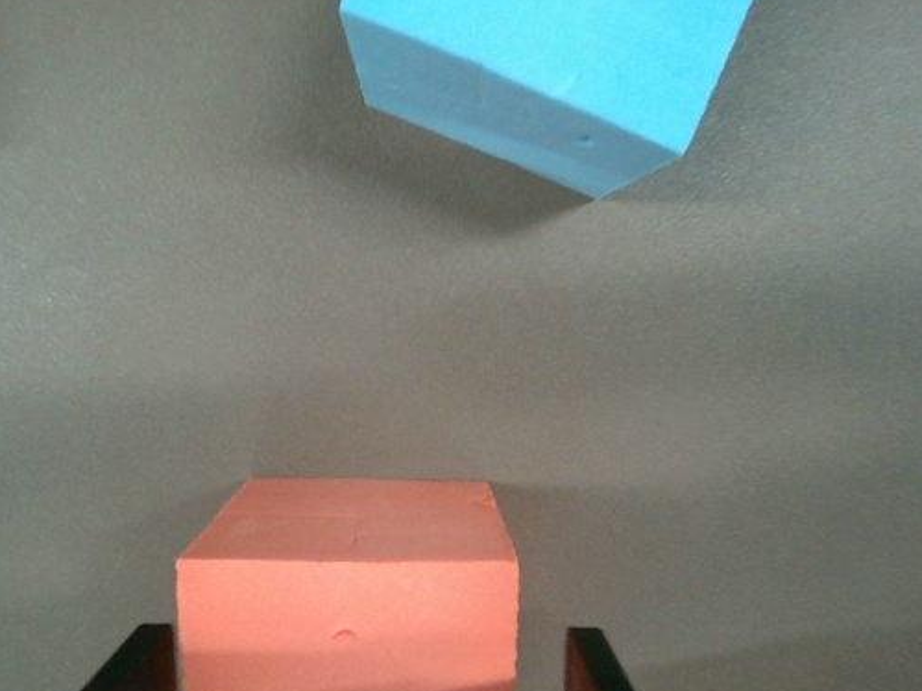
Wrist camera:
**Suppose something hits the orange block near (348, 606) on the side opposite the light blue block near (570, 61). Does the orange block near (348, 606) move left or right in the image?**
right

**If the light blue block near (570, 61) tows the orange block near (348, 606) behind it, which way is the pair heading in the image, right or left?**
right

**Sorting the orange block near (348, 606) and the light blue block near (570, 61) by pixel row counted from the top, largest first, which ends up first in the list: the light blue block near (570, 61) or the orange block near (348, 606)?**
the orange block

